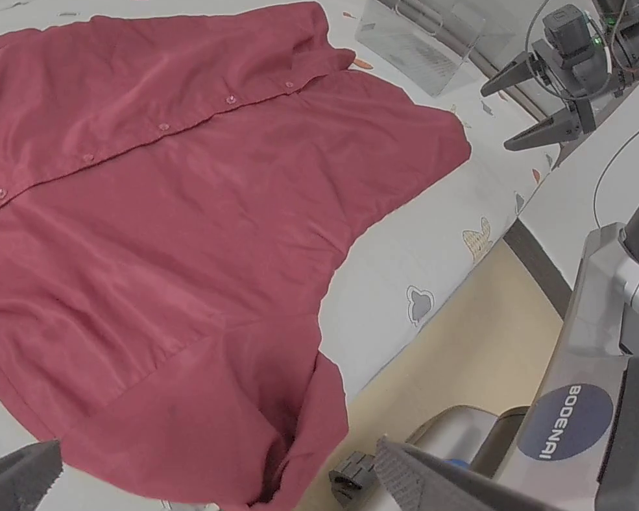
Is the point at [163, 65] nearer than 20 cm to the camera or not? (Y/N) N
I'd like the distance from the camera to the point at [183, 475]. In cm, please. roughly 15.2 cm
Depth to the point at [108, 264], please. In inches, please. roughly 8.4 in
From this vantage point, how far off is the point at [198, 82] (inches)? roughly 14.5 in
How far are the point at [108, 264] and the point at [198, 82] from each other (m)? roughly 0.270 m
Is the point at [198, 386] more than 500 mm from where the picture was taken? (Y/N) N
